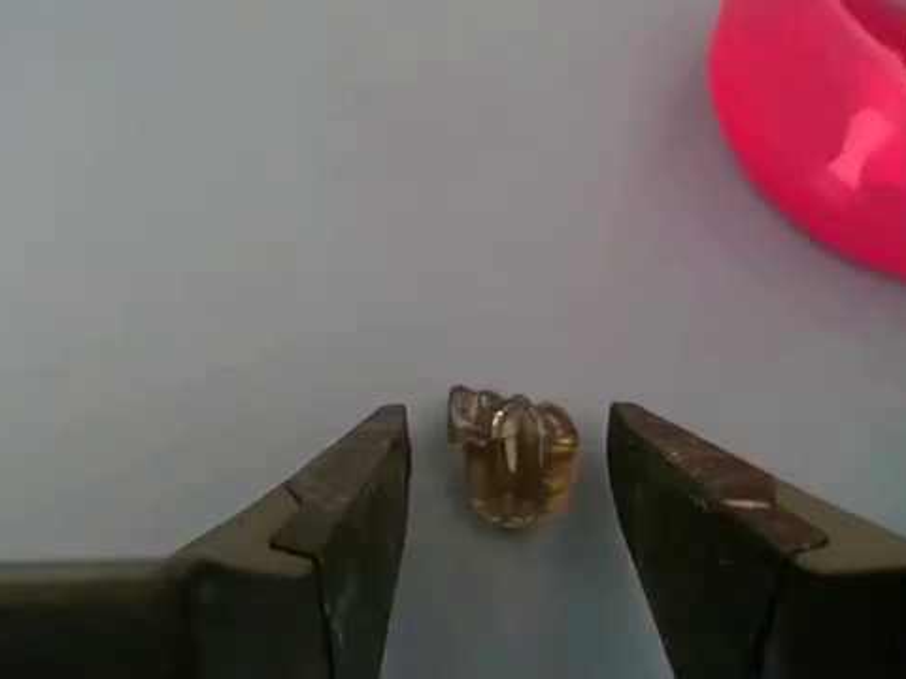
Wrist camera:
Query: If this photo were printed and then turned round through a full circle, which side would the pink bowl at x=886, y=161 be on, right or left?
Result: right
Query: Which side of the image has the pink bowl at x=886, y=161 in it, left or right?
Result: right
